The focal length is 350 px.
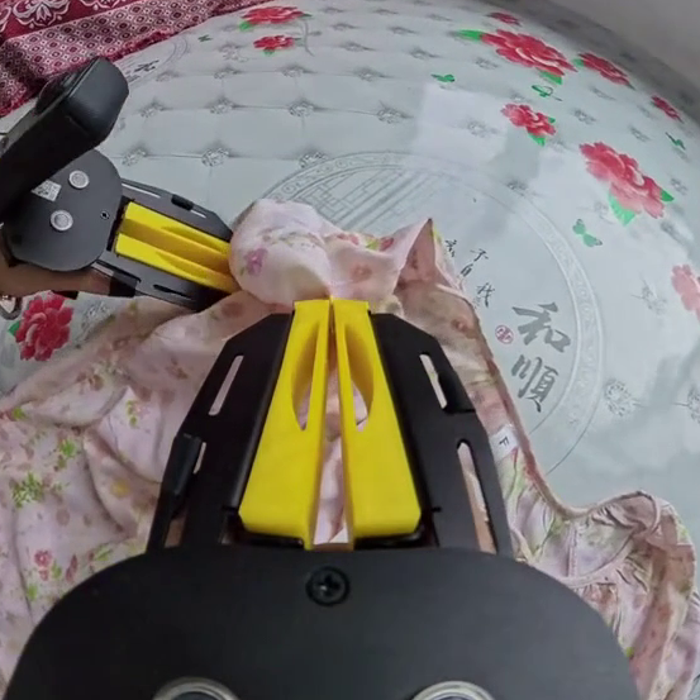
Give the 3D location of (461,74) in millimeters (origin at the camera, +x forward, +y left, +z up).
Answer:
(447, -190, 430)

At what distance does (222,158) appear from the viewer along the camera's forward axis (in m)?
0.353

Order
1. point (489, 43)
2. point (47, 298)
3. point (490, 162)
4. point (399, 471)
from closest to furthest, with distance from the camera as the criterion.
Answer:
point (399, 471) → point (47, 298) → point (490, 162) → point (489, 43)

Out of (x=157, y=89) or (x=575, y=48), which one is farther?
(x=575, y=48)

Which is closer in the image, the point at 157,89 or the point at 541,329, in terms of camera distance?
the point at 541,329

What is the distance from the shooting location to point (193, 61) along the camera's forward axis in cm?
45.8

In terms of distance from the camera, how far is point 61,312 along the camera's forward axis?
0.896ft

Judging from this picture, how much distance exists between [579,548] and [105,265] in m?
0.369

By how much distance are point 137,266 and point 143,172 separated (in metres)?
0.271

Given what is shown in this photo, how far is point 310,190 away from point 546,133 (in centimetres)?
35.1

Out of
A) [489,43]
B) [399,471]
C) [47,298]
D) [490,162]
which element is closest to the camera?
[399,471]

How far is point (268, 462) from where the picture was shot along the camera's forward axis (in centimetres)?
7.1

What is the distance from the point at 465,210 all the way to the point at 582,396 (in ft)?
0.681

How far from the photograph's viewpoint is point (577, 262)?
31.7 centimetres

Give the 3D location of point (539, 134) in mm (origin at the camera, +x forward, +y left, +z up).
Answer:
(395, -269, 284)

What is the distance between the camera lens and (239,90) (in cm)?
41.3

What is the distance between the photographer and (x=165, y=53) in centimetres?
48.1

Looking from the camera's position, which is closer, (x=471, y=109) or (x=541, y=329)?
(x=541, y=329)

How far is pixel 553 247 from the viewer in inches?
12.71

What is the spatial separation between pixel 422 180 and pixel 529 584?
373mm

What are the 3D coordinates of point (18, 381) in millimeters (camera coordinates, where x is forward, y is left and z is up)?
(244, 311, -39)

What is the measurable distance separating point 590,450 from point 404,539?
0.877 feet

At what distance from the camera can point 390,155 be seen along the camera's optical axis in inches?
14.22
